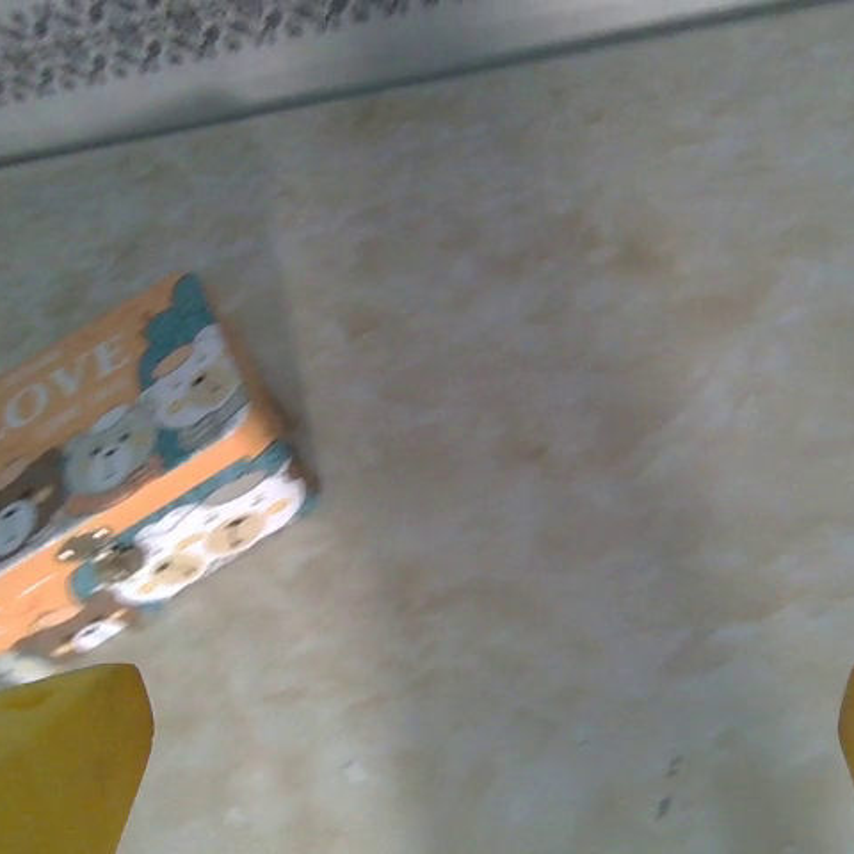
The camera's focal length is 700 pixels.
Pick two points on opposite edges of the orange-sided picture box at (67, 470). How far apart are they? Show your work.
True size ≈ 13.9 cm
Edges: (11, 373), (148, 610)
Apparent size = √((148 − 11)² + (610 − 373)²) = 274 px
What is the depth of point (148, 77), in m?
0.62
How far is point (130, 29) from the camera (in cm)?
58.7
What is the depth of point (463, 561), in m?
0.31
